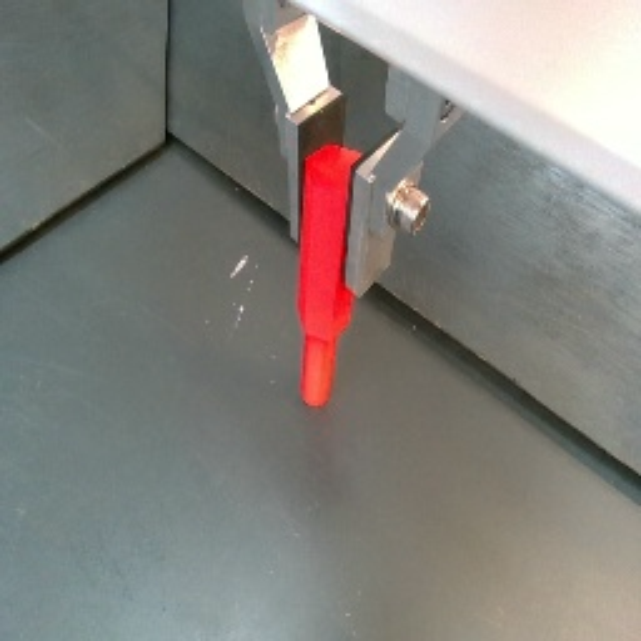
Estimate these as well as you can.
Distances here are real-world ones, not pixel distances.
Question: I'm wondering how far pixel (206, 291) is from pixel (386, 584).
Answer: 154 mm

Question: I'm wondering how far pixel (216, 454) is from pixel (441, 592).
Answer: 107 mm

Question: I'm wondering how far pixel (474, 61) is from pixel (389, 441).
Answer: 141 mm

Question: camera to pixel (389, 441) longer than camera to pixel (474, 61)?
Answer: yep

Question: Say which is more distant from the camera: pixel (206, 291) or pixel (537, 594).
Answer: pixel (206, 291)

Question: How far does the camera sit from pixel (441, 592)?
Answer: 157 mm

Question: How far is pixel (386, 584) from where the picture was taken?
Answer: 158 mm

